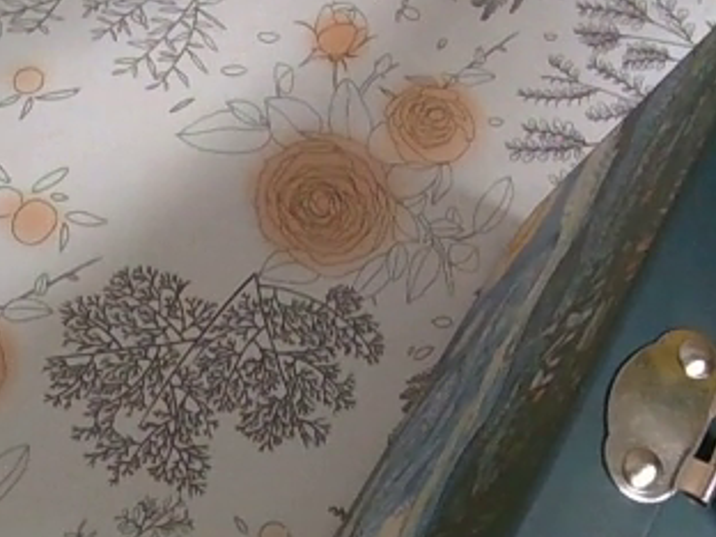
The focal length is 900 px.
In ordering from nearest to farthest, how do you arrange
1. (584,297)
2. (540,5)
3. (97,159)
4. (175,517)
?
(584,297) < (175,517) < (97,159) < (540,5)

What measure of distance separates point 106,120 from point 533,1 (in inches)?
5.49

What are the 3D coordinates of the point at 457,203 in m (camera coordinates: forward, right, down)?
(0.258, 0.028, -0.019)

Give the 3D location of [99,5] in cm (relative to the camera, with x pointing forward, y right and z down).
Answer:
(25.8, -7.5, -7.6)

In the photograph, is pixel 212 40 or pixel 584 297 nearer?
pixel 584 297

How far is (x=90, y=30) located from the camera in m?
0.255

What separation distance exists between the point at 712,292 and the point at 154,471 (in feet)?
0.487

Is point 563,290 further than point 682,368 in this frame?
Yes

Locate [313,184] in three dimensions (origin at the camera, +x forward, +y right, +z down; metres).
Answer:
(0.252, -0.013, -0.023)

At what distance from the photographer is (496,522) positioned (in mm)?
102

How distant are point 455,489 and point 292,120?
6.08 inches

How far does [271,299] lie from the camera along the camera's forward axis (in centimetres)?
23.8

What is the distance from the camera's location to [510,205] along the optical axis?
0.261 m

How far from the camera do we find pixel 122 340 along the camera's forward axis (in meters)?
0.227

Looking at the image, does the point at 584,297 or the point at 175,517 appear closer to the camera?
the point at 584,297

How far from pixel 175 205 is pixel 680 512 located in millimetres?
169

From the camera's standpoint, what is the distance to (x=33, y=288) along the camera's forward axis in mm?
228

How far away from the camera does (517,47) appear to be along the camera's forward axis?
0.919 ft

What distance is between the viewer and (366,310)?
24.2cm

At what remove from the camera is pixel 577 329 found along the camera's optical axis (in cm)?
12.1

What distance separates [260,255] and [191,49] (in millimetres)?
66

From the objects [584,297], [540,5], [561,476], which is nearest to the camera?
[561,476]

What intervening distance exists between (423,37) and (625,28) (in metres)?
0.068
